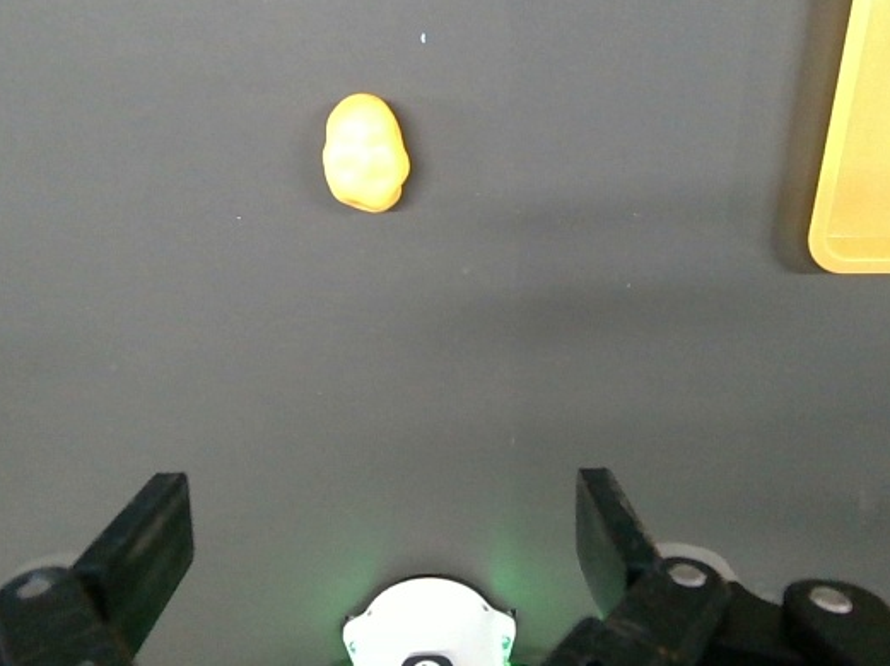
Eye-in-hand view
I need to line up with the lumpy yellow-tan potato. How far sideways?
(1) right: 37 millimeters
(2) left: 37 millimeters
(2) left: 37 millimeters
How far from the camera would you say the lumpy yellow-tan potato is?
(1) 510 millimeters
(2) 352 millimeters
(1) 510 millimeters
